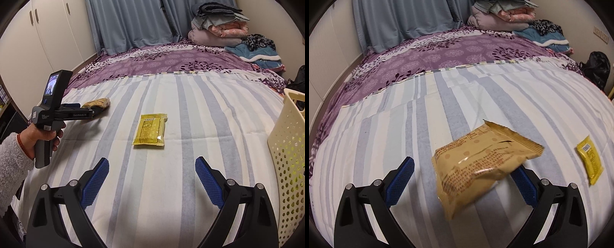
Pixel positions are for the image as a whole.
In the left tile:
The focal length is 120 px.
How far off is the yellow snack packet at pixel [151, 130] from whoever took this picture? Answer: 20.2 cm
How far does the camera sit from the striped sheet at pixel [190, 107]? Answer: 24.5 cm
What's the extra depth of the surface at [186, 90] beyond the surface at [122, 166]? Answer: 12.3 cm
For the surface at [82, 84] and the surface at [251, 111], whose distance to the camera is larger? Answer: the surface at [82, 84]
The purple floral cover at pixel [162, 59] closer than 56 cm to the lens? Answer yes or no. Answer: no
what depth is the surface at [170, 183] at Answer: 14.7 cm
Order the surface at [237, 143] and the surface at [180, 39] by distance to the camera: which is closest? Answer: the surface at [237, 143]
